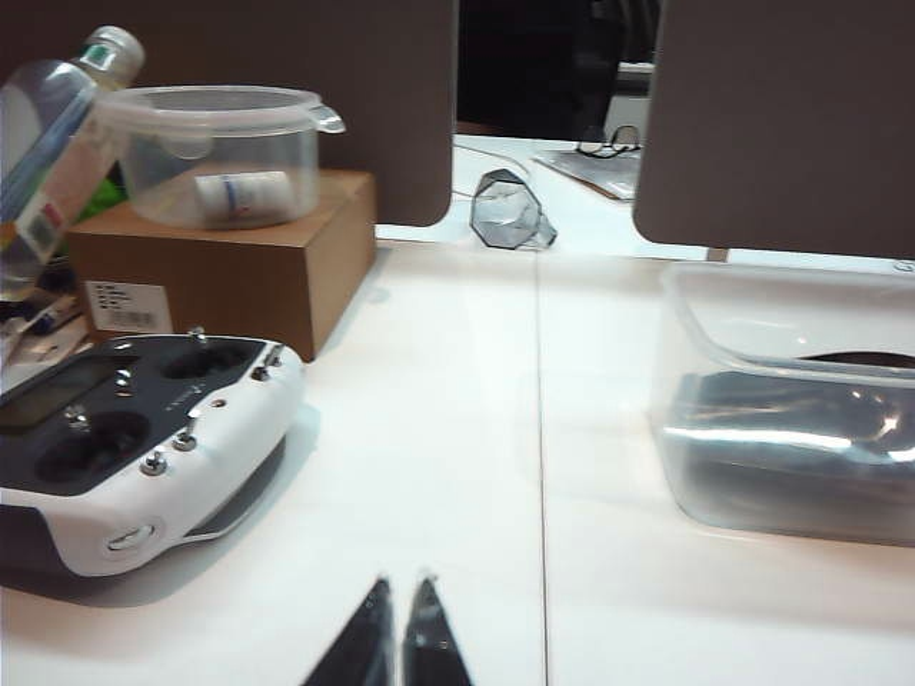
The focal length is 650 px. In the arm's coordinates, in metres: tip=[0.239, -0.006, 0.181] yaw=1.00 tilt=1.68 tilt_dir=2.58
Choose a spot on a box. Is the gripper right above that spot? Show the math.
Box: at (782, 393)
Going straight down, the gripper lands: below the image
Gap right in the image ≈ 0.157 m
Gap up in the image ≈ 0.200 m
Image right, in the arm's axes = (cos(yaw), sin(yaw)) = (cos(1.00), sin(1.00)) = (0.540, 0.841)
Image up, in the arm's axes = (-sin(yaw), cos(yaw)) = (-0.841, 0.540)
Move = gap right × image right + gap up × image up = 0.157 × (0.540, 0.841) + 0.200 × (-0.841, 0.540) = (-0.083, 0.240) m
Target = tip + move = (0.239, -0.006) + (-0.083, 0.240) = (0.156, 0.234) m
Length of the move = √((-0.083)² + 0.240²) = 0.254 m
Lined up (within 0.02 m)? 0.254 ≥ 0.02, so no
